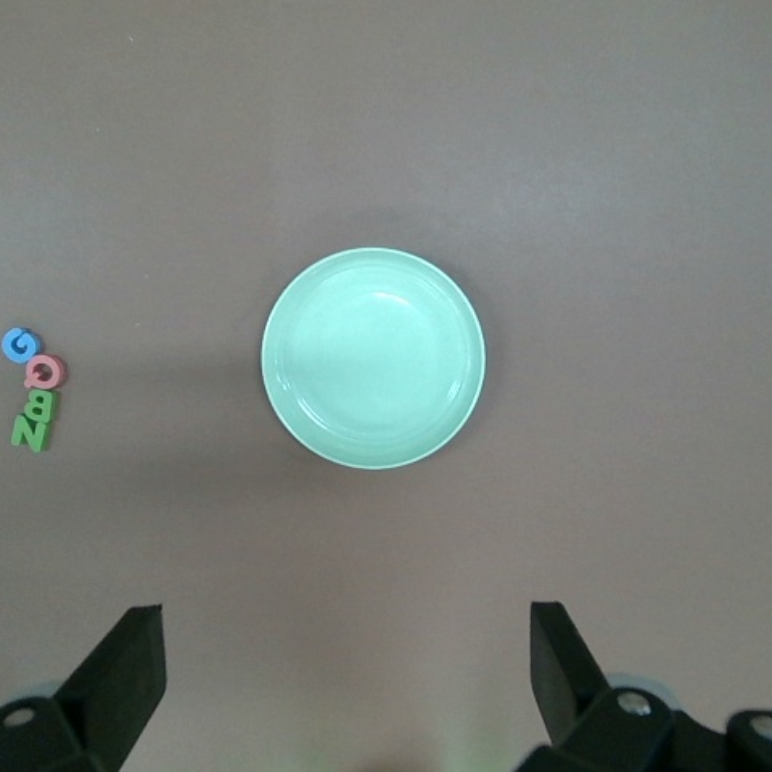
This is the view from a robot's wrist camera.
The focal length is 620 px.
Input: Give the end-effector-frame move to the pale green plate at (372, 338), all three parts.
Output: Right by 0.0in, up by 2.3in, forward by 16.3in
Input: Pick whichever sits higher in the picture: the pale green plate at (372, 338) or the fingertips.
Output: The pale green plate at (372, 338)
